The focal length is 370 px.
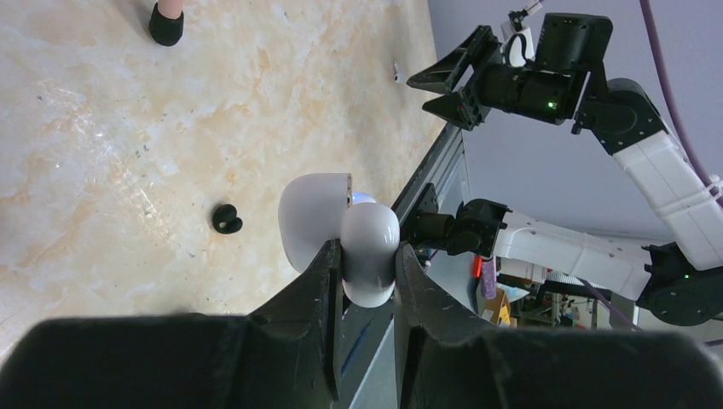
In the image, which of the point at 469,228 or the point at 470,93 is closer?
the point at 470,93

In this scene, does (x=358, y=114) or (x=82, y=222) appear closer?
(x=82, y=222)

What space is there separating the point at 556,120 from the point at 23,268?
50.1cm

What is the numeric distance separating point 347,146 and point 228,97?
0.181 metres

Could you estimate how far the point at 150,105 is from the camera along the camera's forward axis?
9.95 inches

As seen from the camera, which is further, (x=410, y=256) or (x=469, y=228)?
(x=469, y=228)

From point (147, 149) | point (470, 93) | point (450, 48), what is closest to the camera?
point (147, 149)

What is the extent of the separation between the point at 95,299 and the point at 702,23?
83.4 centimetres

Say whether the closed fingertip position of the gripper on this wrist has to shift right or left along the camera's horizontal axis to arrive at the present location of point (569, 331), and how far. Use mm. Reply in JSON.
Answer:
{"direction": "right", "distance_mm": 19}

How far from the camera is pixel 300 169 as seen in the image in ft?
1.284

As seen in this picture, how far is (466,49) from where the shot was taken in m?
0.473

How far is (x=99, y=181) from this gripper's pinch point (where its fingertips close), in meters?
0.190

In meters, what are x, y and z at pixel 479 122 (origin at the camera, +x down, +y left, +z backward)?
(-0.118, -0.160, -0.525)

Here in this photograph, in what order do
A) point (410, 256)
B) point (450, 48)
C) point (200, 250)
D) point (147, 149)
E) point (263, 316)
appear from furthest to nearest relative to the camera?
point (450, 48) > point (200, 250) > point (147, 149) > point (410, 256) > point (263, 316)

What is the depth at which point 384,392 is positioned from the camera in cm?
59.1

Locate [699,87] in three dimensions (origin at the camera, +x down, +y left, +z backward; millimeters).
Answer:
(-195, -552, -606)

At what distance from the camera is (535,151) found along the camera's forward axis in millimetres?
799

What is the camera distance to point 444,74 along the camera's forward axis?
1.586ft

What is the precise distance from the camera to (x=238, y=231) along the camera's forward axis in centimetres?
32.7

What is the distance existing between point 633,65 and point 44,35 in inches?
30.49

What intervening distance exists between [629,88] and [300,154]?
361 millimetres

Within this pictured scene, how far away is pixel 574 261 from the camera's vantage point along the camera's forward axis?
20.22 inches

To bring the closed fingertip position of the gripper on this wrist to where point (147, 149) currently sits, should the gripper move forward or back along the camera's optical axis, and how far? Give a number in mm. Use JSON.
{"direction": "forward", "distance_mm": 104}

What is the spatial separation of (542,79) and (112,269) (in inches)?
18.28

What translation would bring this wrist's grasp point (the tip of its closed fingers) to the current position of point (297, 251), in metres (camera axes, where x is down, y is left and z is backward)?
(0.000, 0.029, -0.001)

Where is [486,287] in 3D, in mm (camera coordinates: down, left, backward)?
(246, -352, -1088)

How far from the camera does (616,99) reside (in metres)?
0.395
